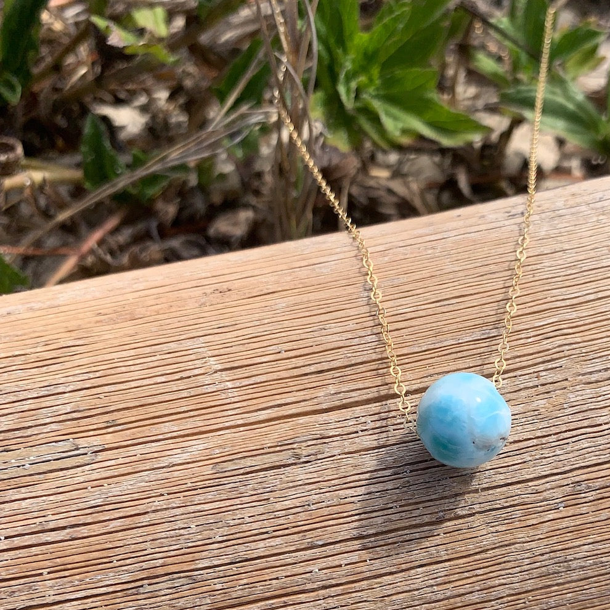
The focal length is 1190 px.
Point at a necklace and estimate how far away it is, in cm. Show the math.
Position in the image: (455, 396)
Edge pixels: (452, 465), (549, 7)
Size in the image = √((549 − 452)² + (465 − 7)²) = 468 px
Real size ≈ 5.7 cm
Distance = focal length × real size / size in the image = 1190 × 5.7 / 468 = 14.5 cm
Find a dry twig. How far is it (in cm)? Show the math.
Position in the image: (86, 247)
Edge pixels: (45, 286), (127, 207)
Size in the image = √((127 − 45)² + (286 − 207)²) = 114 px
Real size ≈ 2.0 cm
Distance = focal length × real size / size in the image = 1190 × 2.0 / 114 = 20.9 cm
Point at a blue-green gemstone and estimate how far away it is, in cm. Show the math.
Position in the image: (463, 419)
Edge pixels: (439, 379), (487, 461)
Size in the image = √((487 − 439)² + (461 − 379)²) = 95 px
Real size ≈ 1.1 cm
Distance = focal length × real size / size in the image = 1190 × 1.1 / 95 = 13.8 cm
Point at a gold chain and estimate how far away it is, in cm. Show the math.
Position in the image: (369, 262)
Edge pixels: (400, 411), (556, 4)
Size in the image = √((556 − 400)² + (411 − 4)²) = 436 px
Real size ≈ 6.0 cm
Distance = focal length × real size / size in the image = 1190 × 6.0 / 436 = 16.4 cm
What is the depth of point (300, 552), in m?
0.146
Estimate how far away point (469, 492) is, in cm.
14.9
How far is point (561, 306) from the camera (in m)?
0.156
